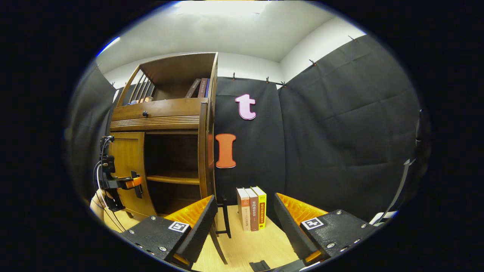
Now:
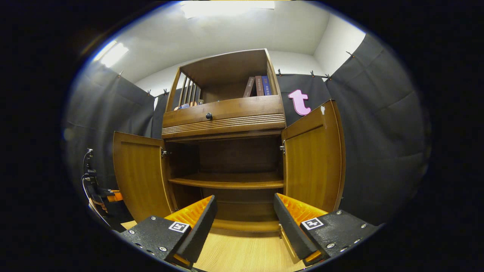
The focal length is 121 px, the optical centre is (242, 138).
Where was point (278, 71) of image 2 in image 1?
[232, 75]
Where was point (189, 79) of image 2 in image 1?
[145, 76]
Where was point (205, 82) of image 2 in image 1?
[159, 80]
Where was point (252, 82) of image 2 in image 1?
[197, 84]
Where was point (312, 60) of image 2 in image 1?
[276, 67]
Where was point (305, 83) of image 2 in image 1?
[256, 88]
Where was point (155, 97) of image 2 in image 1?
[116, 90]
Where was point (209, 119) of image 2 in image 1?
[145, 116]
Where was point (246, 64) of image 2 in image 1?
[199, 65]
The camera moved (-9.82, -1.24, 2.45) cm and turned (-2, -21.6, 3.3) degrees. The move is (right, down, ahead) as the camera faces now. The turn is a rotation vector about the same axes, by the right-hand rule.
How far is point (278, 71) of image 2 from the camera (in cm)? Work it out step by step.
In image 1: (232, 75)
Lens distortion: too large to triangulate
Depth by eye ≈ 96.7 cm
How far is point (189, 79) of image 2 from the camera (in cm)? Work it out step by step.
In image 1: (145, 76)
Lens distortion: too large to triangulate
Depth by eye ≈ 74.3 cm
